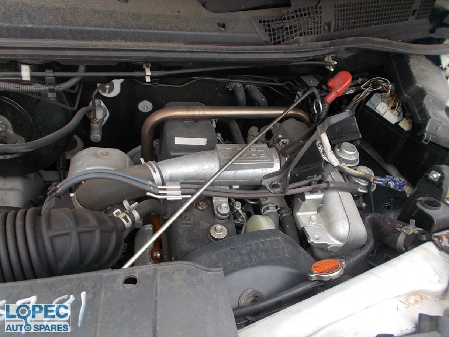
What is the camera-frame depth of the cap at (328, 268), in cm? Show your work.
Edges: (308, 272), (343, 272)
True span across the view ≈ 5.9 cm
Span in the image = 343 − 308 = 35 px
Focal length ≈ 340 px
Depth = focal length × true span ÷ span in the image = 340 × 5.9 ÷ 35 = 57.3 cm
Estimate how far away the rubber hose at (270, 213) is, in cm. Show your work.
Edges: (275, 204), (275, 228)
True span across the view ≈ 5.2 cm
Span in the image = 228 − 204 = 24 px
Depth = focal length × true span ÷ span in the image = 340 × 5.2 ÷ 24 = 73.7 cm
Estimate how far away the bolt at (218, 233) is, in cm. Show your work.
Edges: (209, 232), (227, 232)
True span across the view ≈ 3.7 cm
Span in the image = 227 − 209 = 18 px
Depth = focal length × true span ÷ span in the image = 340 × 3.7 ÷ 18 = 69.9 cm
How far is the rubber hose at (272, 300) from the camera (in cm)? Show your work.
Edges: (233, 315), (321, 281)
True span across the view ≈ 15.1 cm
Span in the image = √((321 − 233)² + (315 − 281)²) = 94 px
Depth = focal length × true span ÷ span in the image = 340 × 15.1 ÷ 94 = 54.6 cm
